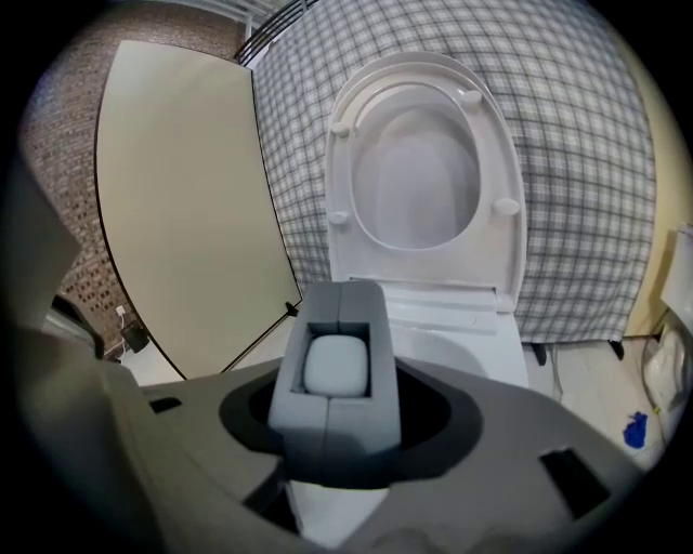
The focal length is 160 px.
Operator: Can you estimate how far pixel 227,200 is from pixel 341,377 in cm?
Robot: About 100.9 centimetres.
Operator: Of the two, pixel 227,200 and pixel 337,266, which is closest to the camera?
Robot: Pixel 337,266.
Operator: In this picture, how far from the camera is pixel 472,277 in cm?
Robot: About 24.5 centimetres.
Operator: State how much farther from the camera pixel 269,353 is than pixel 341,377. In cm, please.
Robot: About 74.0 centimetres.
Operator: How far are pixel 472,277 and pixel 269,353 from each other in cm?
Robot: About 95.8 centimetres.
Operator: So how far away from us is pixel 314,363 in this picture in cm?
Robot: About 6.6 centimetres.
